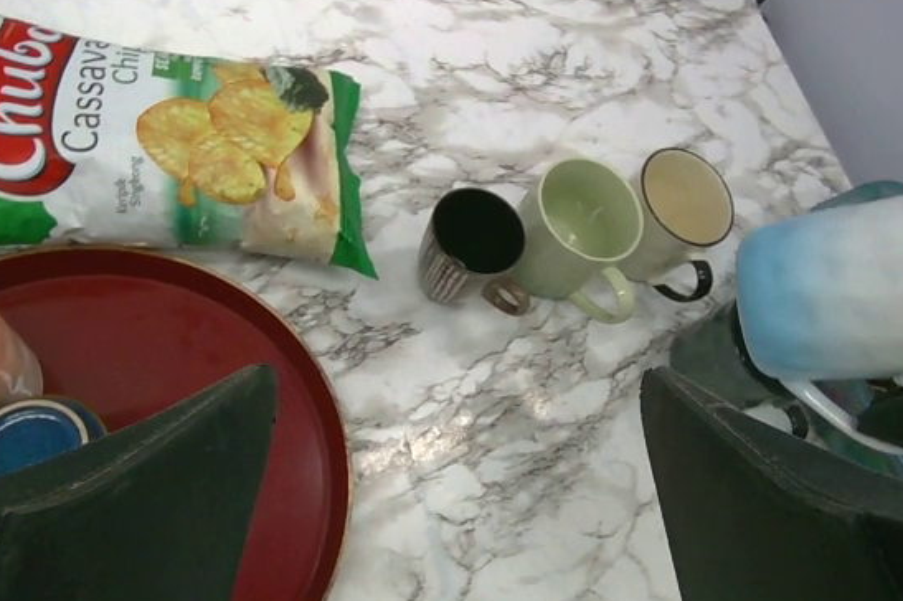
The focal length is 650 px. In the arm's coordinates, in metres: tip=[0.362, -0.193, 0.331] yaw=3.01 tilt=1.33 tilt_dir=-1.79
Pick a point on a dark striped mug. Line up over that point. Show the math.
Dark striped mug: at (474, 235)
Spot straight below the gripper: (310, 523)
Gap right in the picture ≈ 0.090 m
Gap up in the picture ≈ 0.202 m
Picture right, in the arm's axes = (cos(yaw), sin(yaw)) = (cos(3.01), sin(3.01)) = (-0.991, 0.131)
Picture up, in the arm's axes = (-sin(yaw), cos(yaw)) = (-0.131, -0.991)
Move = gap right × picture right + gap up × picture up = 0.090 × (-0.991, 0.131) + 0.202 × (-0.131, -0.991) = (-0.116, -0.188) m
Goal = tip + move = (0.362, -0.193) + (-0.116, -0.188) = (0.246, -0.381) m
Length of the move = √((-0.116)² + (-0.188)²) = 0.221 m
Lined up before moving (within 0.02 m)? 0.221 ≥ 0.02, so no
